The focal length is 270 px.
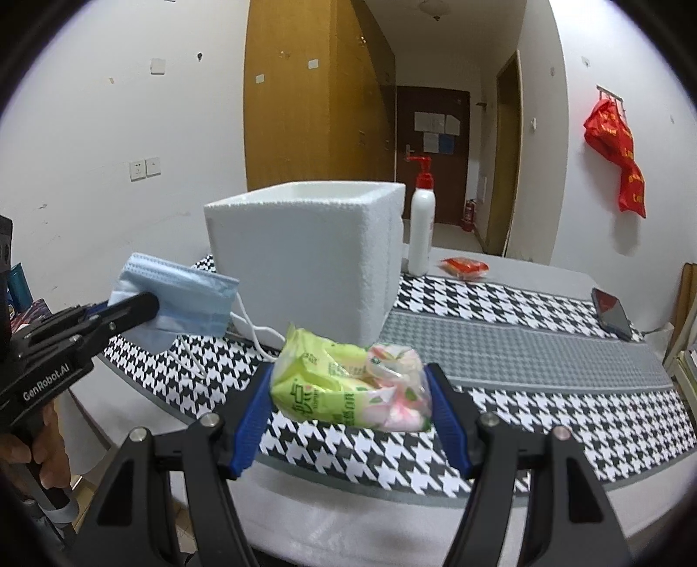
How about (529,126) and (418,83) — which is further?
(418,83)

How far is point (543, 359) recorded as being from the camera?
253 millimetres

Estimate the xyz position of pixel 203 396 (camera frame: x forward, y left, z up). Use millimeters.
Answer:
(223, 144, -98)

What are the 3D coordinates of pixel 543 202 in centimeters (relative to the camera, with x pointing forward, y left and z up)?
(118.8, -114.2, 55.6)

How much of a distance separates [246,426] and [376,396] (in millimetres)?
48

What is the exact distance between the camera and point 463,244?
2.902 meters

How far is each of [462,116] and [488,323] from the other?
3792mm

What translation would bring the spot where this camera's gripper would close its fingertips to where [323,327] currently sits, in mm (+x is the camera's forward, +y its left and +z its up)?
(112, 25, 8)

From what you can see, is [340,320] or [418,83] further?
[418,83]

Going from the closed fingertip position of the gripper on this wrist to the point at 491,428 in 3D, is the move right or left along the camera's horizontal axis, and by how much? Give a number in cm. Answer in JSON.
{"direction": "right", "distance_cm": 4.2}

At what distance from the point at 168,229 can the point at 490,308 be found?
4.330 feet

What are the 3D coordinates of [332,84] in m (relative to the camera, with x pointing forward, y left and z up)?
(1.143, 0.096, 1.186)

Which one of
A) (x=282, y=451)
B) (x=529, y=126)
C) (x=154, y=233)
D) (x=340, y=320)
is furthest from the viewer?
(x=529, y=126)

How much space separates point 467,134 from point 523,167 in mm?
1984

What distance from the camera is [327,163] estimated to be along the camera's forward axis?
135.4 centimetres

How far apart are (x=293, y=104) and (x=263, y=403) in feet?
5.324

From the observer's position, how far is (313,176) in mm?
1414

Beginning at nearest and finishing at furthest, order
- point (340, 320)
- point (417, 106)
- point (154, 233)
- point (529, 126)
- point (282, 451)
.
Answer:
1. point (282, 451)
2. point (340, 320)
3. point (154, 233)
4. point (529, 126)
5. point (417, 106)

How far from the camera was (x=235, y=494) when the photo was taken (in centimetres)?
14.2

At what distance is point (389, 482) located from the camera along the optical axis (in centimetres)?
15.7

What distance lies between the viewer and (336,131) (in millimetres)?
1343

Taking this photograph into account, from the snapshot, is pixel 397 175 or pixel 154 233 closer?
pixel 154 233

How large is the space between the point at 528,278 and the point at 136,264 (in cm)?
57.7

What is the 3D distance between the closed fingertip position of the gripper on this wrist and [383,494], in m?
0.106

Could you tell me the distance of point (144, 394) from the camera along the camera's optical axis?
211 mm

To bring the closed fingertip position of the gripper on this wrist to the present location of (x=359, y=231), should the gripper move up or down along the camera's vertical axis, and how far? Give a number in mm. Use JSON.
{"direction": "up", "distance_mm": 83}

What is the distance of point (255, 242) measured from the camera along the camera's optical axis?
0.223 meters
